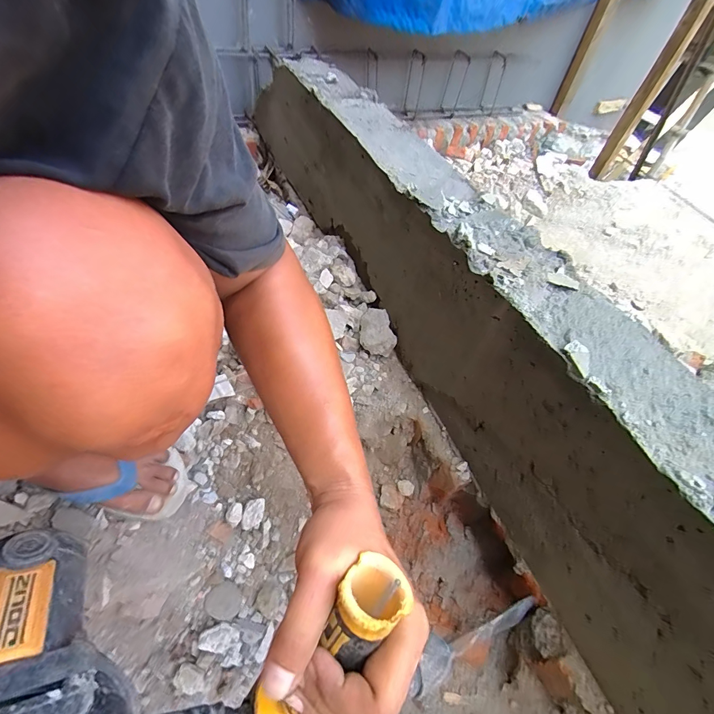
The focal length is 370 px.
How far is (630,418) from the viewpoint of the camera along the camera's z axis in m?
0.309

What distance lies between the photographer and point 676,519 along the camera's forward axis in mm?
281

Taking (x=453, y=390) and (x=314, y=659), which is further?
(x=453, y=390)

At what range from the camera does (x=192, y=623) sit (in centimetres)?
48.3

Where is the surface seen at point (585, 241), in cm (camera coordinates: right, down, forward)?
(84.4, -42.6, 135.2)

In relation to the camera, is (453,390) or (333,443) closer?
(333,443)

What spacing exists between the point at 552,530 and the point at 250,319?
0.386m

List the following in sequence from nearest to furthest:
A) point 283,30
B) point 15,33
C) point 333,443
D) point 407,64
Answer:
point 15,33 → point 333,443 → point 283,30 → point 407,64

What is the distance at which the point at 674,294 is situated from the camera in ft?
3.839

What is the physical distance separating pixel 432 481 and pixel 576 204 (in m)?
1.447

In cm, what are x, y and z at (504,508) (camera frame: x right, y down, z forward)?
(18.9, 19.5, 47.0)

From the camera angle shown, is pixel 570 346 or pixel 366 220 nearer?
pixel 570 346

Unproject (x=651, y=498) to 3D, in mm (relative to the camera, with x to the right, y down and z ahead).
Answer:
(238, 114, 295)

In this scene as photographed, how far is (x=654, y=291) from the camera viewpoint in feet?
3.838

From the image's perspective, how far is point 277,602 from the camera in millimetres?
511

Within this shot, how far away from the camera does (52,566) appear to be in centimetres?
28.3

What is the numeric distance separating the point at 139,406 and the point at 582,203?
1.796 meters

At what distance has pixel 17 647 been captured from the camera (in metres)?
0.228

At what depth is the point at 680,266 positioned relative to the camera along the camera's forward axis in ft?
4.311

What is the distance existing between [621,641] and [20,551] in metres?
0.526

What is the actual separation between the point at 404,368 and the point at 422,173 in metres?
0.318

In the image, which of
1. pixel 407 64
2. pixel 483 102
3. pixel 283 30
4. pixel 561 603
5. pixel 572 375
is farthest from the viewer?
pixel 483 102

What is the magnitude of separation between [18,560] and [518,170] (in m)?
1.802
